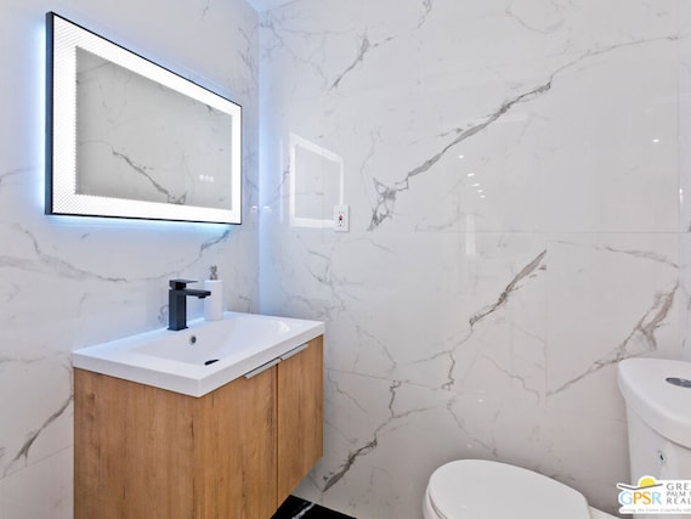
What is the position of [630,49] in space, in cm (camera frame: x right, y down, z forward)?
(91, -67, 116)

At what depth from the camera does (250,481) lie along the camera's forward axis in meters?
1.00

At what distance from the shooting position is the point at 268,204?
5.70 ft

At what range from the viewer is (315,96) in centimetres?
161

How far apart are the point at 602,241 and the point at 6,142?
1.72 metres

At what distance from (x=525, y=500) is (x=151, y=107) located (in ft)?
5.48

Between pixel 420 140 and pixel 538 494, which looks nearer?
pixel 538 494

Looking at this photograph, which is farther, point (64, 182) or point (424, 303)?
point (424, 303)

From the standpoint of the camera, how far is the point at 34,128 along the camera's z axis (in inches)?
35.5

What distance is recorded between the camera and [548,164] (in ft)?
4.11

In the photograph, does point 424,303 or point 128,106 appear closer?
point 128,106

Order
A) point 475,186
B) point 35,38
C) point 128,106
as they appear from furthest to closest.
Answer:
point 475,186 > point 128,106 > point 35,38

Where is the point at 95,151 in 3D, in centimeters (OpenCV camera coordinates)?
(-72, -31, 103)

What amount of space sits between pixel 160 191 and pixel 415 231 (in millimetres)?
948

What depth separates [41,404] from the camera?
92 cm

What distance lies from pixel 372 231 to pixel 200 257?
0.70 m

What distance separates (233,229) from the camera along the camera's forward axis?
5.21ft

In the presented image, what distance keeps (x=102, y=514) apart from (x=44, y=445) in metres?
0.24

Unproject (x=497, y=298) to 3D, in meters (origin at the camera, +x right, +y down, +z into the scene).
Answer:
(0.56, 0.14, 1.32)

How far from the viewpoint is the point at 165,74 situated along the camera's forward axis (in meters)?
1.22

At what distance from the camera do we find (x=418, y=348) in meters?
1.44

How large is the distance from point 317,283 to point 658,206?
1.24 metres

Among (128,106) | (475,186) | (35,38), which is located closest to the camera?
(35,38)
